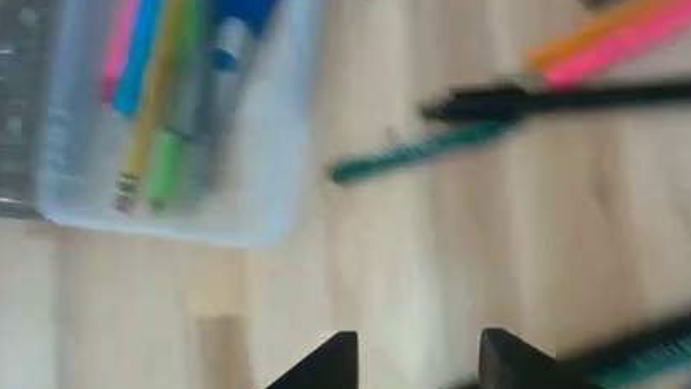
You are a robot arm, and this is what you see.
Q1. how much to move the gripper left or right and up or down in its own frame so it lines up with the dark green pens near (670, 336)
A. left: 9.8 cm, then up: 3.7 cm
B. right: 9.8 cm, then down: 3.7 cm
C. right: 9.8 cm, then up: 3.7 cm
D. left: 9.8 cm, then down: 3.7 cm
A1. B

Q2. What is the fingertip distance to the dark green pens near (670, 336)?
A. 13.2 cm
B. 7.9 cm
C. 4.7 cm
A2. A

